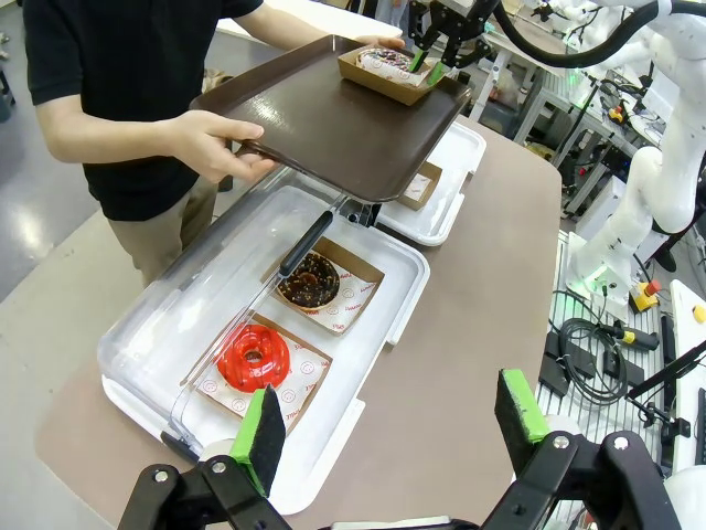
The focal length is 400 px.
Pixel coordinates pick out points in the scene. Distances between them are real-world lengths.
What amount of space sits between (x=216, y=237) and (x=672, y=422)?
42.25 inches

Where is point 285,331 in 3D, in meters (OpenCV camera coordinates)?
(-0.089, 0.082, 0.527)

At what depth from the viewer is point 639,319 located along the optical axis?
0.936 meters

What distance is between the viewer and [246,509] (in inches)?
3.06

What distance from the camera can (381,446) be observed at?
0.484 metres

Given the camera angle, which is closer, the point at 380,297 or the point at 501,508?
the point at 501,508

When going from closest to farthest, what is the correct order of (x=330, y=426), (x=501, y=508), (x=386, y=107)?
1. (x=501, y=508)
2. (x=330, y=426)
3. (x=386, y=107)

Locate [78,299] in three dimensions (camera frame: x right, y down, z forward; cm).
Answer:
(-111.4, 12.0, 136.5)

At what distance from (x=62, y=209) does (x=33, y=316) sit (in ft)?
1.958

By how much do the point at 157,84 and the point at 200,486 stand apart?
0.597 m

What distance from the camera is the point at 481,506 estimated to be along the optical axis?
45.6 cm

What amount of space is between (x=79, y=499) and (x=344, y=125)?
597 mm

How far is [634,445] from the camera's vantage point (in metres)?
0.079

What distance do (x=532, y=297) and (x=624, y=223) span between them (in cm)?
39.0

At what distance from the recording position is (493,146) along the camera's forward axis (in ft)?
3.232

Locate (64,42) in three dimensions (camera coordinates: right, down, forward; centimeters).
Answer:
(-36.7, -29.2, 35.3)

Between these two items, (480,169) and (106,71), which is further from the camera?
(480,169)

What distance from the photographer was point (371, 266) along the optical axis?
1.989ft

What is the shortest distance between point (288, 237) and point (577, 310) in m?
0.751

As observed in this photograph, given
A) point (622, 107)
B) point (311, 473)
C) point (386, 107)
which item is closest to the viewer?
point (311, 473)

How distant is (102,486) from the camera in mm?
362

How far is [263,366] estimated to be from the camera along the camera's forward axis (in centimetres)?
47.4

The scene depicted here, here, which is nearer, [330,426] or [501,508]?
[501,508]
